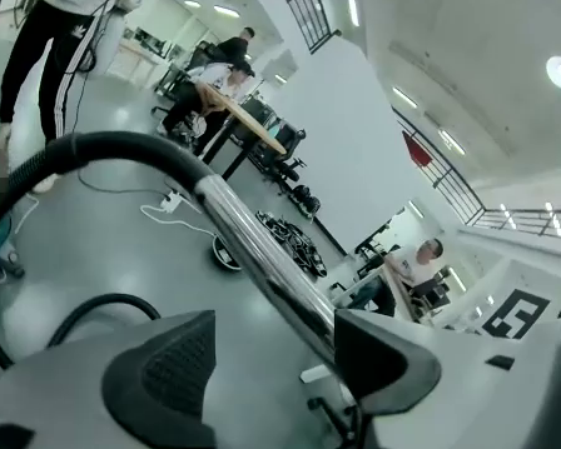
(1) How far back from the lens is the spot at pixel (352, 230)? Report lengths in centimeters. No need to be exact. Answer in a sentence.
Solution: The picture puts the spot at pixel (352, 230) at a depth of 386 cm.
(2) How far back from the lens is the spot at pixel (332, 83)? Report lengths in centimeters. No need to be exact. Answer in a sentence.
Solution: The picture puts the spot at pixel (332, 83) at a depth of 356 cm.
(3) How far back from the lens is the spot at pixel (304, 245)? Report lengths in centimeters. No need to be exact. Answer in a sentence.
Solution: The picture puts the spot at pixel (304, 245) at a depth of 223 cm.
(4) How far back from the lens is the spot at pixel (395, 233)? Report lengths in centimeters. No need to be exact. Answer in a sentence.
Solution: The picture puts the spot at pixel (395, 233) at a depth of 547 cm.
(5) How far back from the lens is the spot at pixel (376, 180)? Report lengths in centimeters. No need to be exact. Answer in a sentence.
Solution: The picture puts the spot at pixel (376, 180) at a depth of 356 cm.
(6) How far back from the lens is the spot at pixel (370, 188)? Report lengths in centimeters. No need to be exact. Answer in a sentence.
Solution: The picture puts the spot at pixel (370, 188) at a depth of 362 cm.
